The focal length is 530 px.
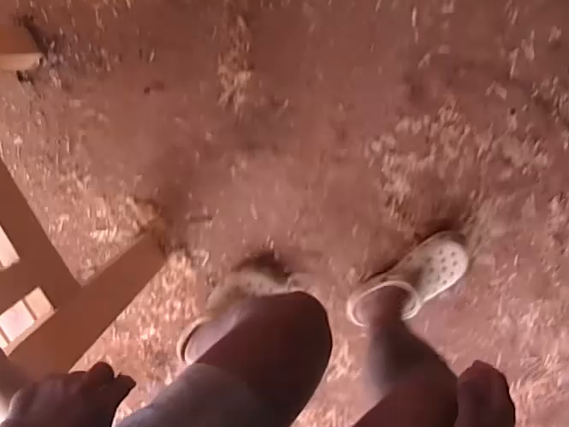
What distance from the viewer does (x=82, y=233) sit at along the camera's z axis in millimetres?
1097

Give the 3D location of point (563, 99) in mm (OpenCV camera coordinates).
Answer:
(573, -199, 941)

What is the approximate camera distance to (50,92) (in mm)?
1012

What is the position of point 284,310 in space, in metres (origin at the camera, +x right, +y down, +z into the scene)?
(0.001, 0.108, 0.581)

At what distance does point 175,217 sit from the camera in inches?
42.15

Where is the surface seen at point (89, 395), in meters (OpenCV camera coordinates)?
(-0.183, 0.186, 0.473)

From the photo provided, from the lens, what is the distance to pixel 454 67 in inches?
37.49

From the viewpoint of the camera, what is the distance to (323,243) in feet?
3.466

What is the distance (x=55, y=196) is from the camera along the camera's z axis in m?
1.077

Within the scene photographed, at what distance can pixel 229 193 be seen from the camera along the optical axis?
3.421ft

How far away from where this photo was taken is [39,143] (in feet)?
3.445

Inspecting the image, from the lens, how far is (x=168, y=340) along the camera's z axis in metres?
1.134
